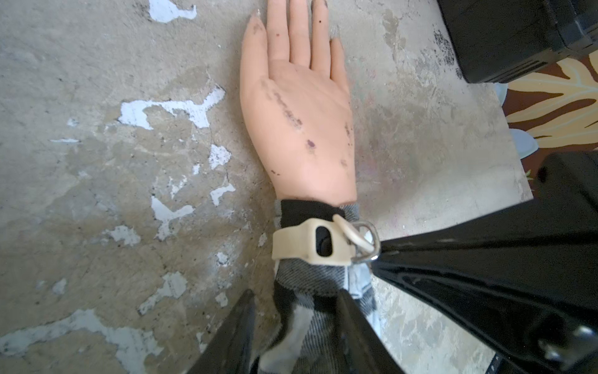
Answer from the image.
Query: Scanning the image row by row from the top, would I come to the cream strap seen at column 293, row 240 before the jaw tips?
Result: yes
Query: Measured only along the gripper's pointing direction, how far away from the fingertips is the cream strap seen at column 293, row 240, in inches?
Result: 0.8 in
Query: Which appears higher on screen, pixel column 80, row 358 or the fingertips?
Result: the fingertips
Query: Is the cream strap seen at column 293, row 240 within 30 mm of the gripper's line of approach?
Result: yes
